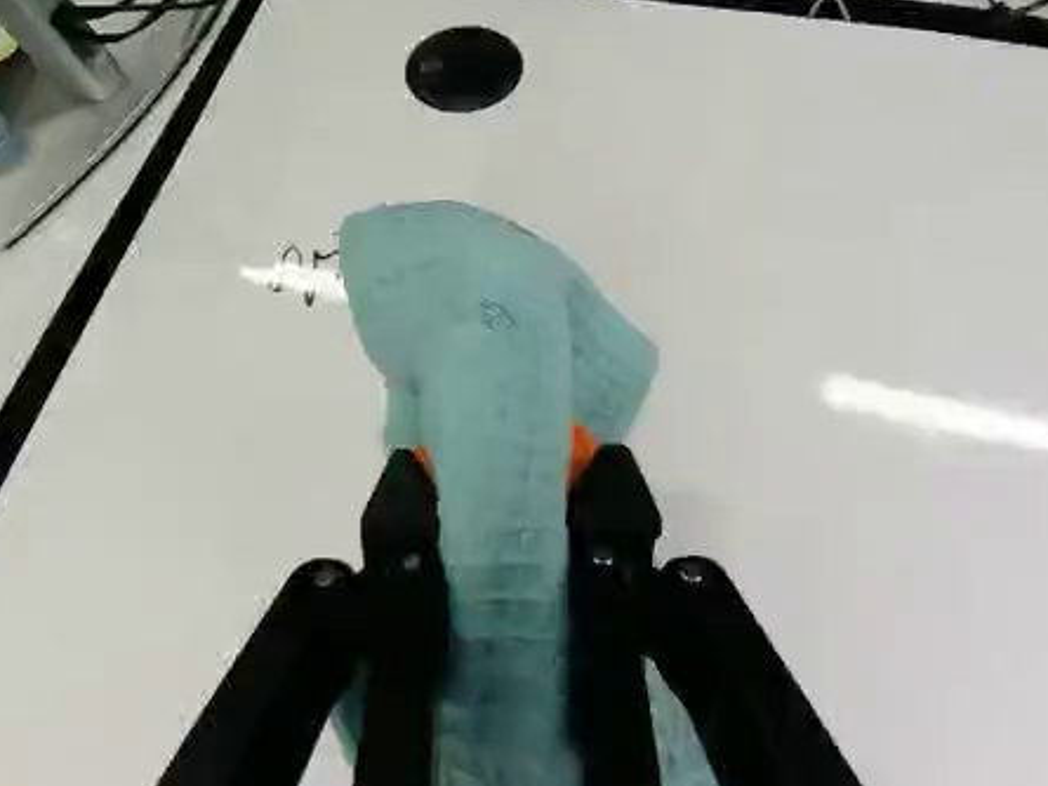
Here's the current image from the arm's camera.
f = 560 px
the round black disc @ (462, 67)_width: 0.089 m.
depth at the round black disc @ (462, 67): 0.431 m.
